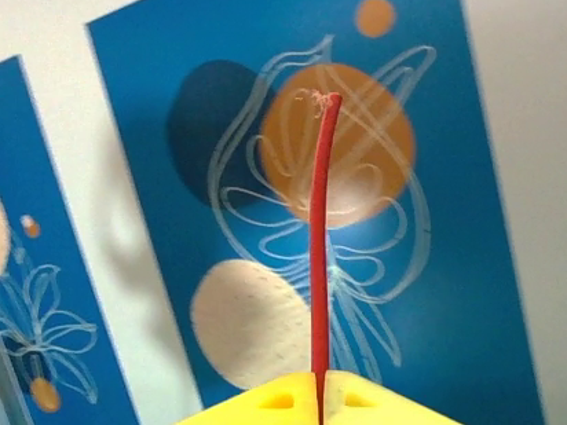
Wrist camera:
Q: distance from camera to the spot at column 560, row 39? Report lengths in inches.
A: ~16.1 in
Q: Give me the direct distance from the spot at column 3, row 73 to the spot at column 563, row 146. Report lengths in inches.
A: ~26.6 in
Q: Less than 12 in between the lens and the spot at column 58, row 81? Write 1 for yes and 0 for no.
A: 0
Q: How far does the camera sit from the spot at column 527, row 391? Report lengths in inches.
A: ~19.6 in
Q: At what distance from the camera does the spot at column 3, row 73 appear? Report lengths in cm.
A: ~72.1 cm
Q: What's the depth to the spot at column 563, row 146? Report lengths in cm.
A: ~42.9 cm
